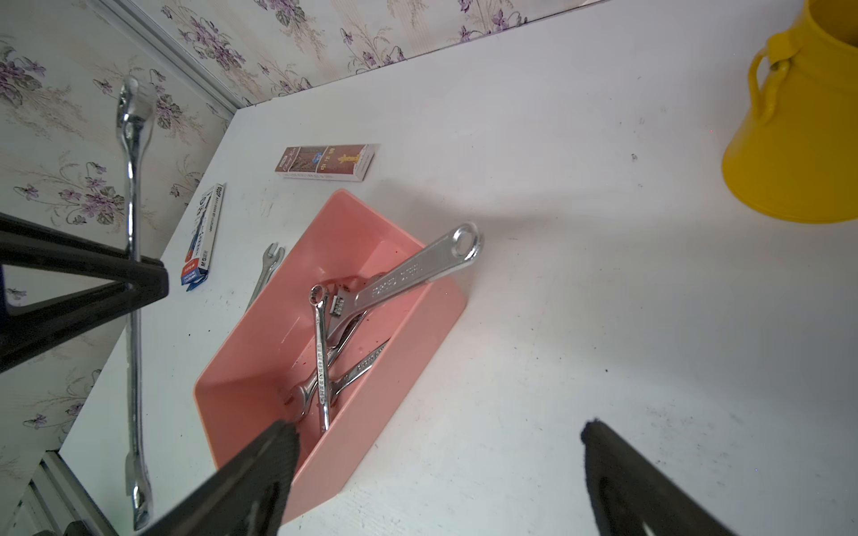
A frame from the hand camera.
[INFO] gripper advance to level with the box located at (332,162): 405 millimeters
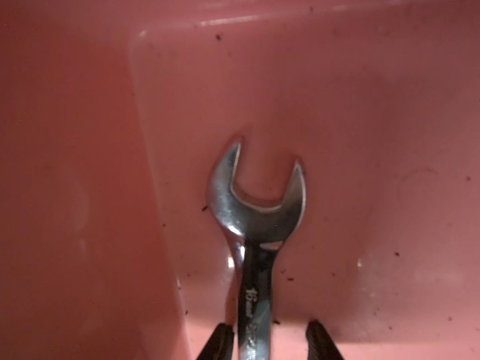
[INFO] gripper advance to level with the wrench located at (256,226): 6 millimeters
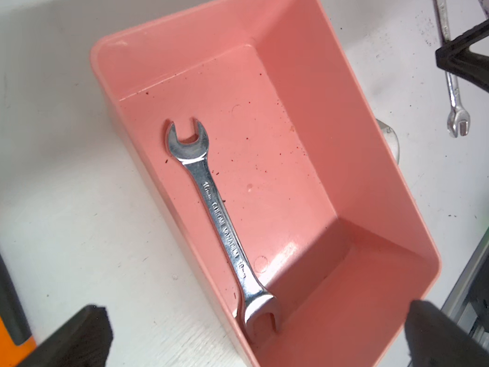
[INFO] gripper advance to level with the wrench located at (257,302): 107 millimeters
